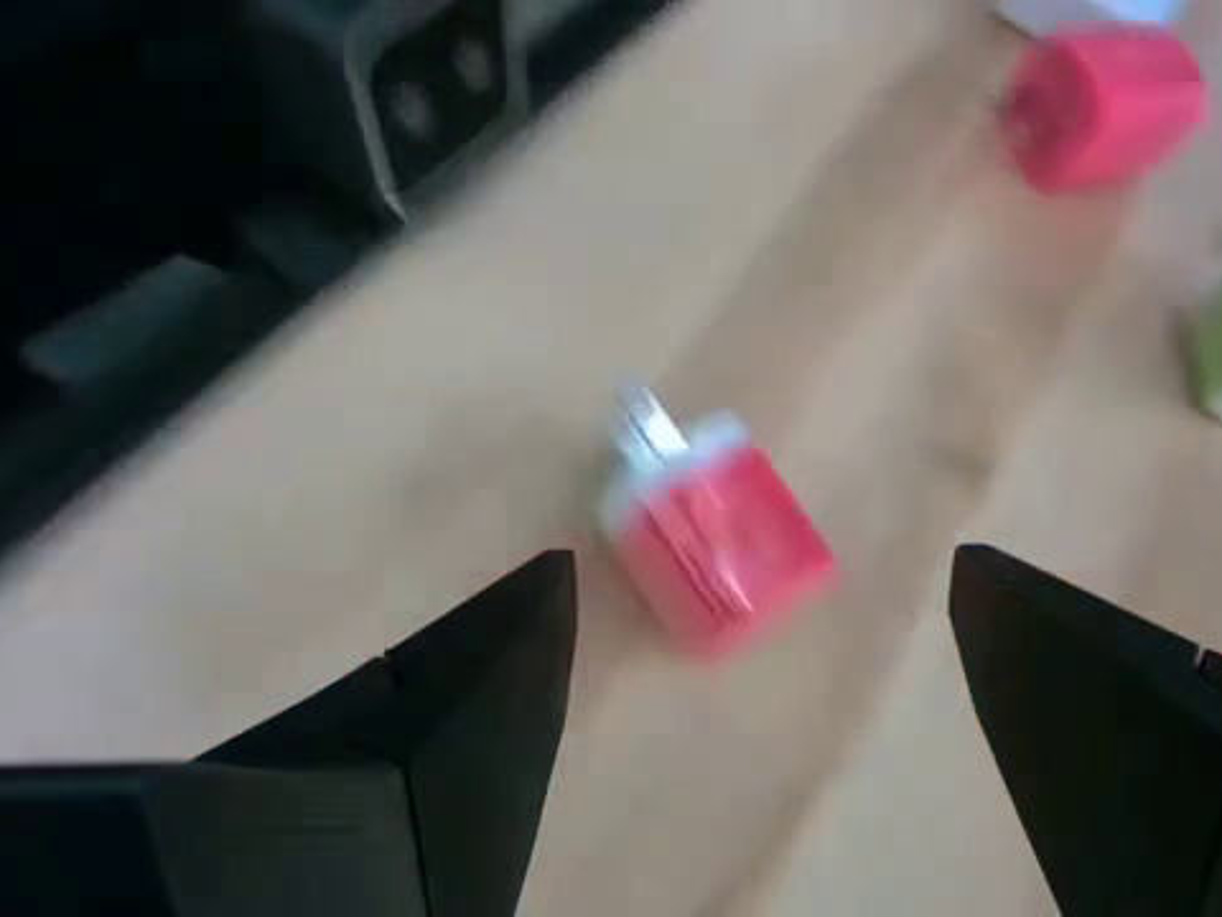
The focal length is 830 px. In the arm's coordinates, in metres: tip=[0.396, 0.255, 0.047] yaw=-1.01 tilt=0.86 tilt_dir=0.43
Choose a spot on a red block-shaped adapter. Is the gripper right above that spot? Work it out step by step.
Red block-shaped adapter: pixel (716, 538)
Spot straight below the gripper: (714, 686)
Gap right in the image ≈ -0.005 m
Gap up in the image ≈ 0.018 m
Image right, in the arm's axes = (cos(yaw), sin(yaw)) = (cos(-1.01), sin(-1.01)) = (0.532, -0.847)
Image up, in the arm's axes = (-sin(yaw), cos(yaw)) = (0.847, 0.532)
Move = gap right · image right + gap up · image up = -0.005 · (0.532, -0.847) + 0.018 · (0.847, 0.532) = (0.013, 0.014) m
New position = tip + move = (0.396, 0.255) + (0.013, 0.014) = (0.409, 0.269) m
Distance to move = √(0.013² + 0.014²) = 0.019 m
Lined up (within 0.02 m)? 0.019 < 0.02, so yes
